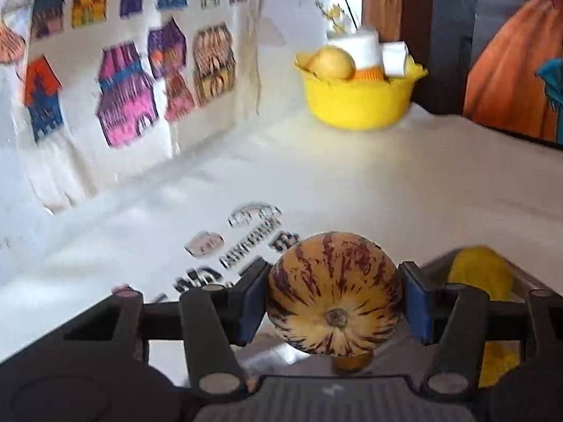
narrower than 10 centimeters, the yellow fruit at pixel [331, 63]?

yes

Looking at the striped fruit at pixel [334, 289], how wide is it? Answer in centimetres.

4.5

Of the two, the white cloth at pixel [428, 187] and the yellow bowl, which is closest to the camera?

white cloth

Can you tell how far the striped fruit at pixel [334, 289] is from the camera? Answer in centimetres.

12.6

